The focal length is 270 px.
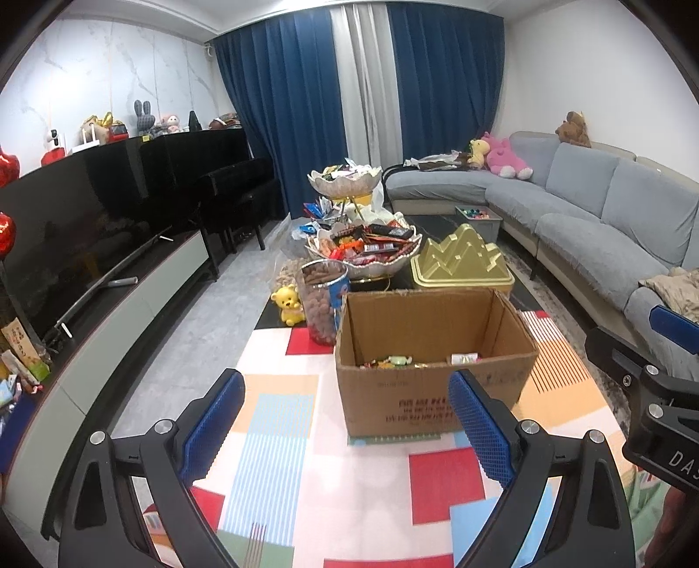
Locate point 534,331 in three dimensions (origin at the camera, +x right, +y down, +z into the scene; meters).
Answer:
(0.401, 0.073, 0.470)

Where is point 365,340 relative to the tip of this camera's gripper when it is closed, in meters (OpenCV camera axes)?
(0.032, 0.034, 0.299)

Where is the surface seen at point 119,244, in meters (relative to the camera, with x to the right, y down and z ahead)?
(-1.371, -0.317, 1.174)

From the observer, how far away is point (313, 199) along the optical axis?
2.629 meters

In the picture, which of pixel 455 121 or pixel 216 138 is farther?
pixel 455 121

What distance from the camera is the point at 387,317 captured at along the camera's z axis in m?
0.404

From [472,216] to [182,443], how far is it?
1985 mm

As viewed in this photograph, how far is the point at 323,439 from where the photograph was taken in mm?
356

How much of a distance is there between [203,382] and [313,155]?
226.6 centimetres

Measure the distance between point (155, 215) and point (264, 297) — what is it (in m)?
1.038

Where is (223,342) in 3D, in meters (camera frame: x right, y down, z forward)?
(-0.598, 0.222, 1.204)

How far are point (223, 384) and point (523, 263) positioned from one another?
6.028 feet

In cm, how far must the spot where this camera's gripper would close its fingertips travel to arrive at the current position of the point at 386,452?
27.3

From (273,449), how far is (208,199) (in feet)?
5.378

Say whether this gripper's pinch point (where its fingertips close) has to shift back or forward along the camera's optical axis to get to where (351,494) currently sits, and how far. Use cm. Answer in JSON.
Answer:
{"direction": "forward", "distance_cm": 14.9}

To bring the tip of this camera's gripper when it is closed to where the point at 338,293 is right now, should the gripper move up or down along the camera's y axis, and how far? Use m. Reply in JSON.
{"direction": "up", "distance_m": 0.041}

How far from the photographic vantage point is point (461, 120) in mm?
2137

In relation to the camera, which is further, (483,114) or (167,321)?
(483,114)

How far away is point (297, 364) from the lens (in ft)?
1.612

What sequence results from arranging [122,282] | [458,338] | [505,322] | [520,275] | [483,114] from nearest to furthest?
[505,322], [458,338], [122,282], [520,275], [483,114]

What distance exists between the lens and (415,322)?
1.326 feet

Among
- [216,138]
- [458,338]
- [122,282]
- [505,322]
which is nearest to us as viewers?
[505,322]

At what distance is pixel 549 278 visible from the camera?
49.91 inches

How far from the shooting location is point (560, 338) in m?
0.434

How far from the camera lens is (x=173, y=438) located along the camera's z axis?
0.063 meters

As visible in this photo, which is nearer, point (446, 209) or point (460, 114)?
point (446, 209)

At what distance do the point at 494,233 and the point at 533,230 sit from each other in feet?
1.564
